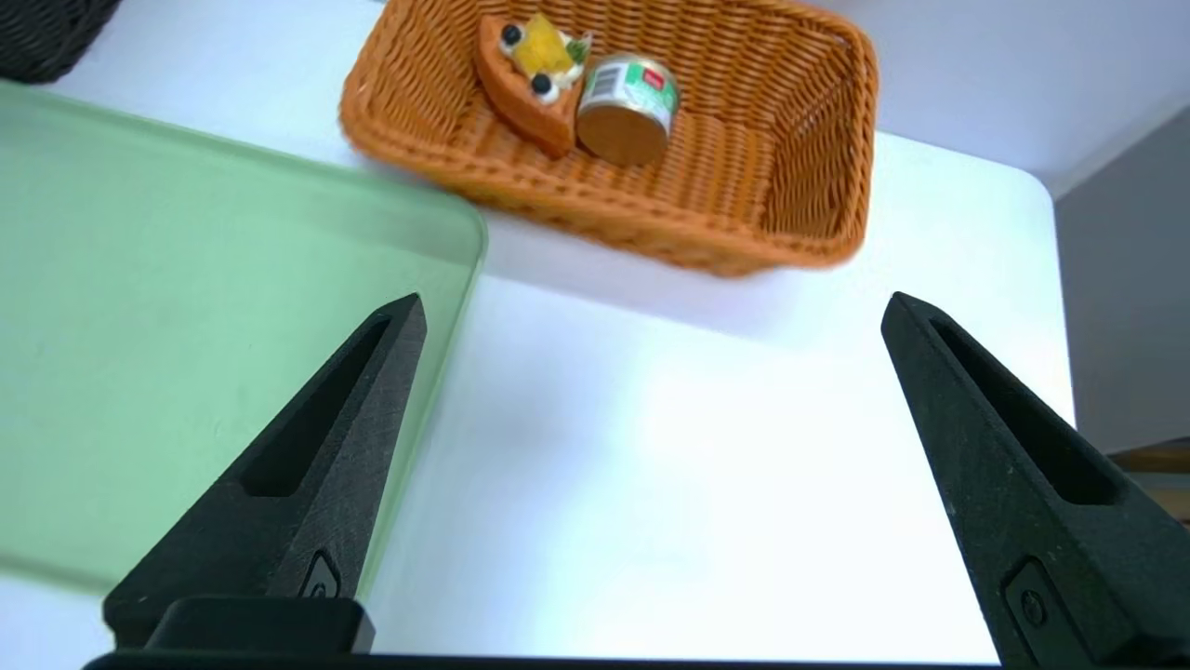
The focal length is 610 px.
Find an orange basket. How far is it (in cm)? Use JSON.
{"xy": [808, 247], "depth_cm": 32.0}
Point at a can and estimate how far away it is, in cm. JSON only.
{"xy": [629, 110], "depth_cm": 37.2}
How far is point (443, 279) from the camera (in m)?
0.384
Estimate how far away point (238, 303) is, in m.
0.360
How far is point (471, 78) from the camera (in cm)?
42.9
